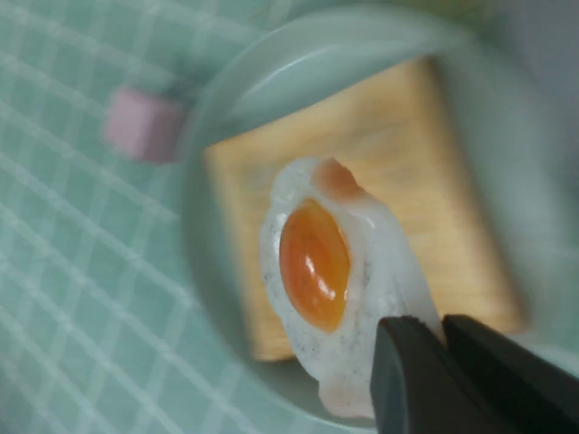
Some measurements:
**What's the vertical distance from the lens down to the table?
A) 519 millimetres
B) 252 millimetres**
B) 252 millimetres

